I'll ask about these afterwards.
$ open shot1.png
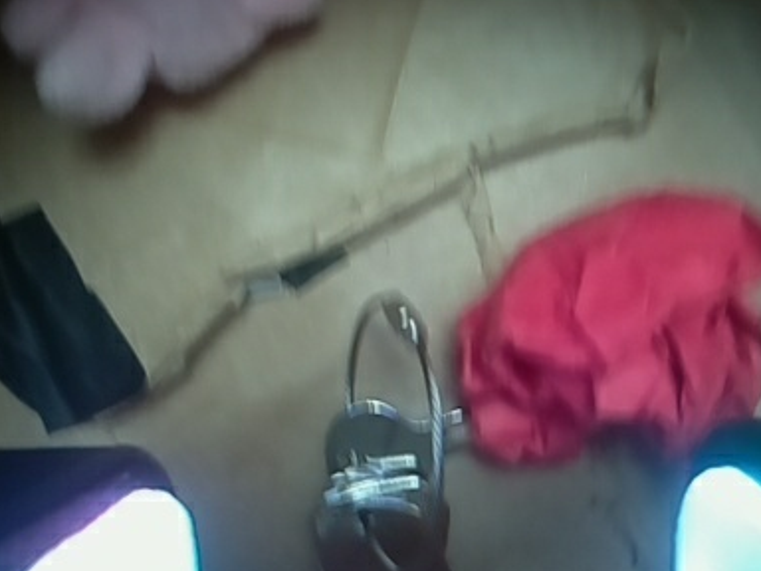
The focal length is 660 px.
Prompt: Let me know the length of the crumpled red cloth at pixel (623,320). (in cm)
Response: My estimate is 5.4 cm.

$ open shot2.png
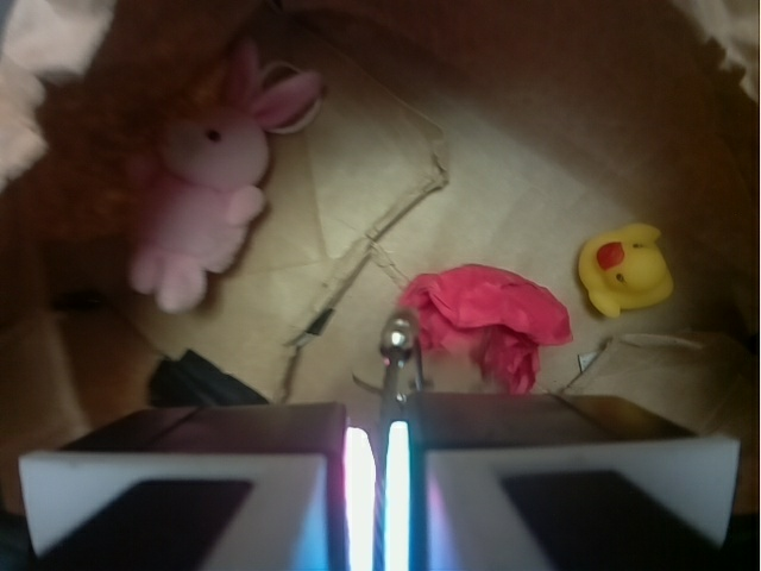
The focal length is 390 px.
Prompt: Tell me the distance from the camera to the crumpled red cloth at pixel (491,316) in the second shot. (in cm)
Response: The crumpled red cloth at pixel (491,316) in the second shot sits about 11.7 cm away.

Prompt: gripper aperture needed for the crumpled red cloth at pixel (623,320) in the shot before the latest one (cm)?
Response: Somewhere near 3.6 cm.

